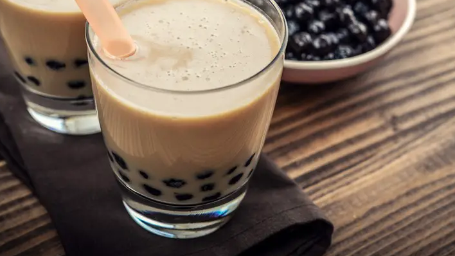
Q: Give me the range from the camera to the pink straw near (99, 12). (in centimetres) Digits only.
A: 39.1
